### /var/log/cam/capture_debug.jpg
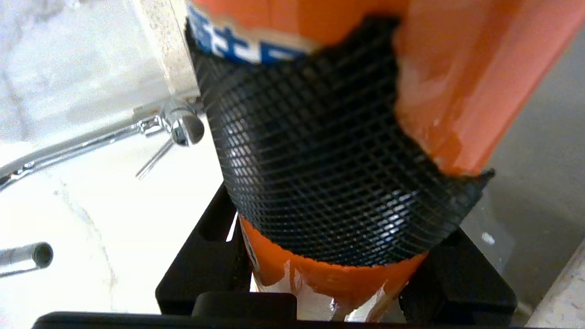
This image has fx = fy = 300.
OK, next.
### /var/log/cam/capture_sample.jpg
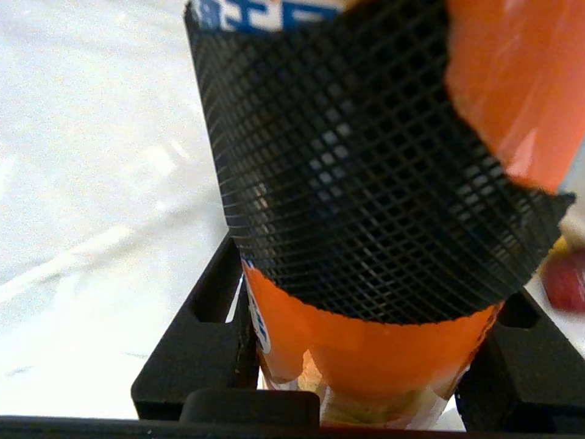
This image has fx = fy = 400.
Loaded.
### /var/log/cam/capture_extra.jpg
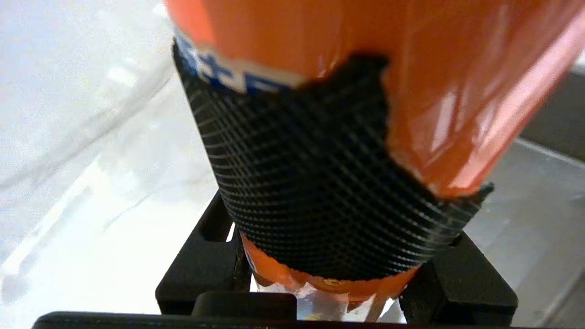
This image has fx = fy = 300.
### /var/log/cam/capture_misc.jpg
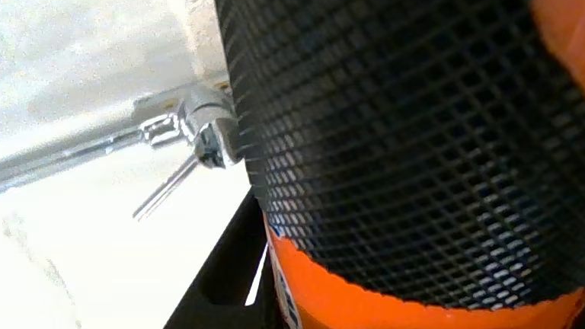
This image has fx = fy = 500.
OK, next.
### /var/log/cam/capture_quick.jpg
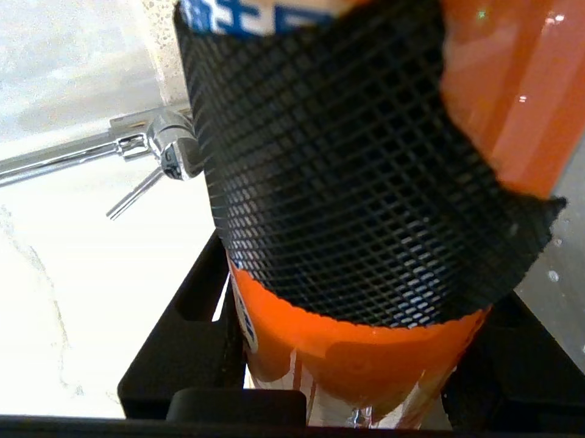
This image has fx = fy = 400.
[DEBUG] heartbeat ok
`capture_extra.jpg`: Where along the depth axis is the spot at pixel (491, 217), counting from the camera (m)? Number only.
0.572
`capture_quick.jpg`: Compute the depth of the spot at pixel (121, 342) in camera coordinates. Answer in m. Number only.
0.616
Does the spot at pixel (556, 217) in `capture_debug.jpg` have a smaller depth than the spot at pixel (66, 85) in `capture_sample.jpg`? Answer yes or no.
yes
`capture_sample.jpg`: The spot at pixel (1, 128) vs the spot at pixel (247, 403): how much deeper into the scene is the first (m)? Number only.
0.345
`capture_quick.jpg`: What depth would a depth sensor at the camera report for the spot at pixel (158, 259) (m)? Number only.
0.556
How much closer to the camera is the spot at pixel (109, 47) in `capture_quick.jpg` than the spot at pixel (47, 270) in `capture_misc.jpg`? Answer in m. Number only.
0.133
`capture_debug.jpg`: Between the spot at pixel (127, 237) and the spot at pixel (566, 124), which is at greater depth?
spot at pixel (127, 237)
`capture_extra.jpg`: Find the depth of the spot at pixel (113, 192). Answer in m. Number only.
0.429
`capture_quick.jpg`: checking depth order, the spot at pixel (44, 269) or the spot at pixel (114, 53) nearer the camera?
spot at pixel (114, 53)
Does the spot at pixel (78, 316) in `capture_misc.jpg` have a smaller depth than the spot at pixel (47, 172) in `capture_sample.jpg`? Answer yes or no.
no
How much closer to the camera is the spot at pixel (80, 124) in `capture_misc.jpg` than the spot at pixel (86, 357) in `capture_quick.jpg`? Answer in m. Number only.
0.139
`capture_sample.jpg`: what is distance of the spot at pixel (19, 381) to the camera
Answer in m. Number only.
0.487
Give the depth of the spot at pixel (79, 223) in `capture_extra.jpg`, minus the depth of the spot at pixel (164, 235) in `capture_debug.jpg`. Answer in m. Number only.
-0.167
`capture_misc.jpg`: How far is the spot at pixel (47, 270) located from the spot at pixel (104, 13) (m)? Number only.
0.273
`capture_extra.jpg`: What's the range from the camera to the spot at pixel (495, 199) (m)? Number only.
0.581
